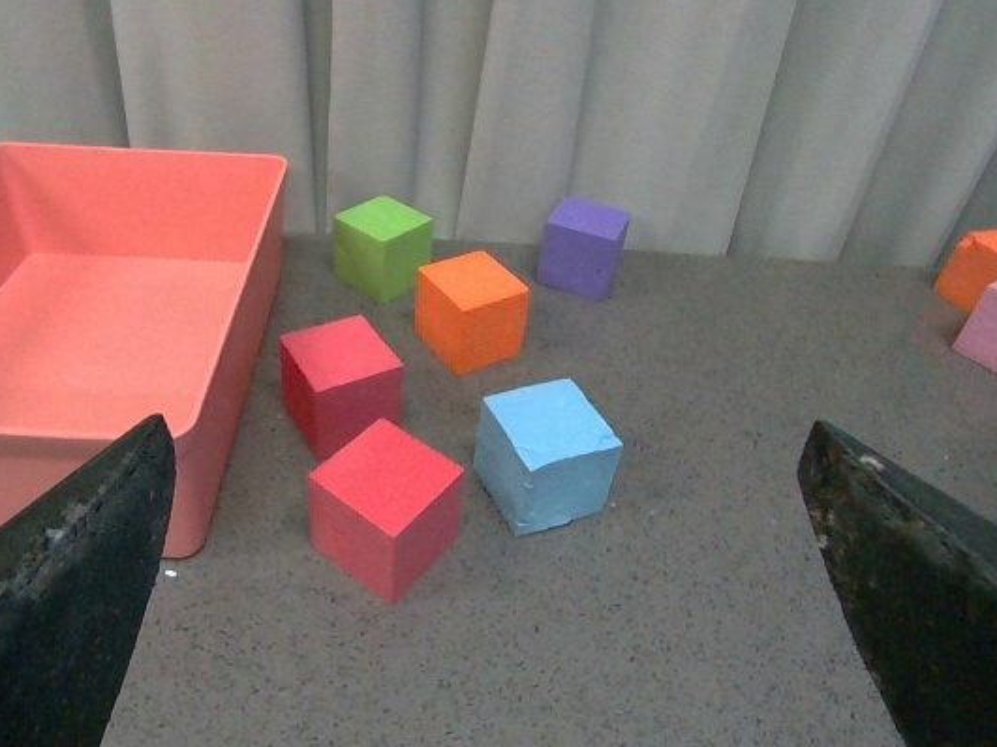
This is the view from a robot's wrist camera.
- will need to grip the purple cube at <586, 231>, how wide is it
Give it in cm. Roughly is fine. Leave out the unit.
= 7
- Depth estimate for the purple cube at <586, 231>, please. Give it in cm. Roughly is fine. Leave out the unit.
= 63
